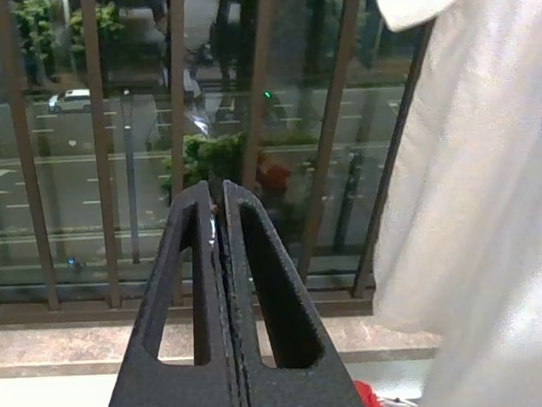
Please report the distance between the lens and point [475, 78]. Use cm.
56.0 centimetres
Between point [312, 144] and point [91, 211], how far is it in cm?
43.8 centimetres
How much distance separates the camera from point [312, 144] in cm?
104.4 centimetres
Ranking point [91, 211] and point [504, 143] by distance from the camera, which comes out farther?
Point [91, 211]
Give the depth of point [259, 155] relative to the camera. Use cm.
103.6 centimetres
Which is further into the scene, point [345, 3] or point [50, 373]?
Point [50, 373]
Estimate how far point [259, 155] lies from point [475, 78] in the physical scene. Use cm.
52.0 centimetres
